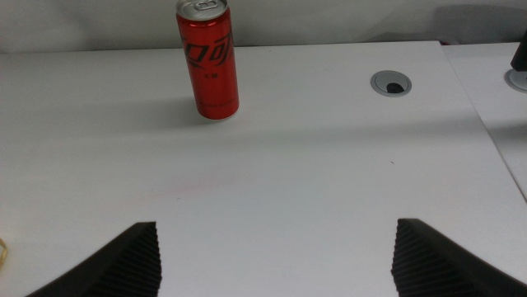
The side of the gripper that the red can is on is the left.
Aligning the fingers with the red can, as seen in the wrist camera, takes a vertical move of 27 mm up.
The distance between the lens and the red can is 405 mm.
